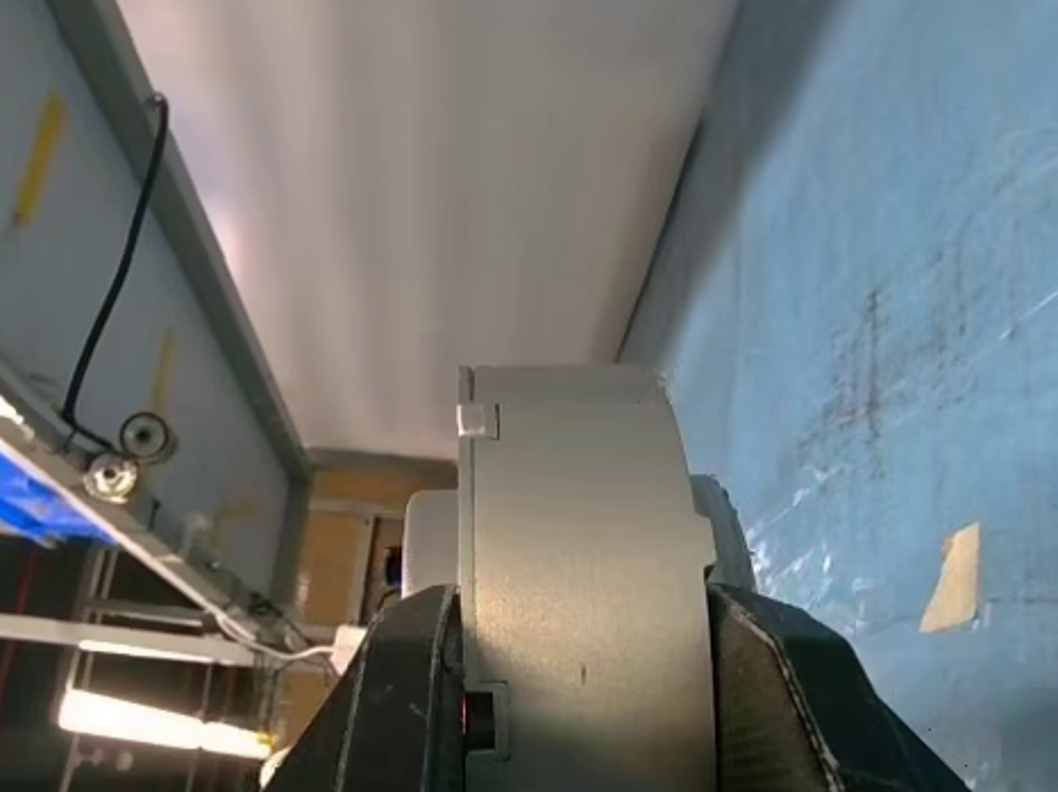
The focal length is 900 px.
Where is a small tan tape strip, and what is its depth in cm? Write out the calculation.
Pixel: (954, 602)
Edges: (946, 627), (976, 522)
Size in pixels = sqrt((976 - 946)^2 + (627 - 522)^2) = 109 px
Physical size: about 2.8 cm
Depth = focal length * physical size / size in pixels = 900 * 2.8 / 109 = 23.1 cm
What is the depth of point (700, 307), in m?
0.611
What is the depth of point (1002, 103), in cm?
23.8
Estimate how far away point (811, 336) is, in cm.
37.0
